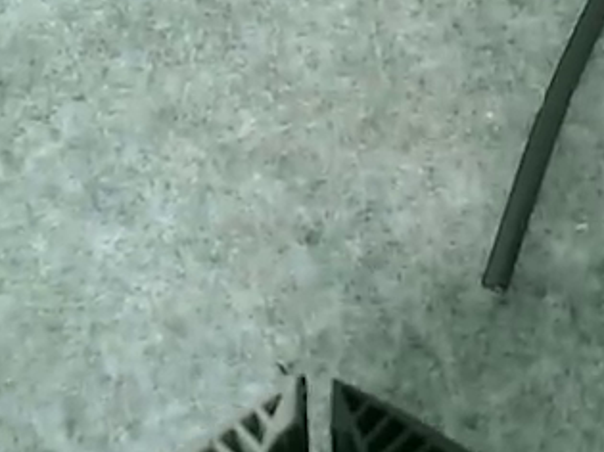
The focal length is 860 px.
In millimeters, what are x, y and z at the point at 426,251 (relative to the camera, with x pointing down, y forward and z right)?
(5, 173, 25)

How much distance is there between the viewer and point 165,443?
17.1 cm

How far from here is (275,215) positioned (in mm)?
180

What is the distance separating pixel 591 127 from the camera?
175mm

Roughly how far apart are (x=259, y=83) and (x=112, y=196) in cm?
3.9

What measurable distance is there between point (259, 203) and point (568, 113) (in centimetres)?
6.7

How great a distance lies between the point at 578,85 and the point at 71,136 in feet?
0.354

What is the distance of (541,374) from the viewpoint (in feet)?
0.534

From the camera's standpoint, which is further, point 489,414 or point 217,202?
point 217,202

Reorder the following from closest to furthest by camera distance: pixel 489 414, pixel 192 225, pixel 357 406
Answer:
pixel 357 406
pixel 489 414
pixel 192 225

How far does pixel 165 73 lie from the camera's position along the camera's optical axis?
0.193 meters

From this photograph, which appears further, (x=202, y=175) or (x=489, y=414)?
(x=202, y=175)

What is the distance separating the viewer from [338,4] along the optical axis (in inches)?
7.54

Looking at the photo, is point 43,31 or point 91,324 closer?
point 91,324

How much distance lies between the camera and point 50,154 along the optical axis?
0.192 meters

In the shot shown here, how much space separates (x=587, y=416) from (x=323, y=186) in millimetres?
70

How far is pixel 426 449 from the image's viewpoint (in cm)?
10.4

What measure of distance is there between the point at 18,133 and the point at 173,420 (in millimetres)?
71

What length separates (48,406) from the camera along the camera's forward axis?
17.7cm

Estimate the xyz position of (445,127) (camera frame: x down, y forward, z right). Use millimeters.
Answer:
(-21, 180, 30)

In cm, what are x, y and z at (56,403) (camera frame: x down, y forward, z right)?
(3.5, 17.7, -4.8)

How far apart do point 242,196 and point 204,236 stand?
0.038 ft

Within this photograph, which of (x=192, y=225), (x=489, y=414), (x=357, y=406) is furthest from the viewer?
(x=192, y=225)
